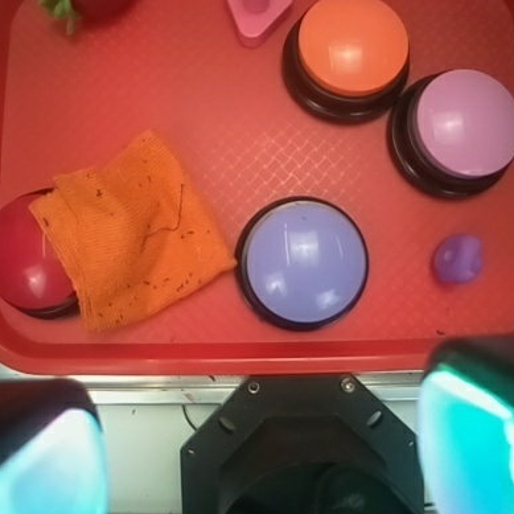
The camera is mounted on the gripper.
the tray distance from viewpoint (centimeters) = 29.7
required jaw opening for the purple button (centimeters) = 7.9
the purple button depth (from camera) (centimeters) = 26.0
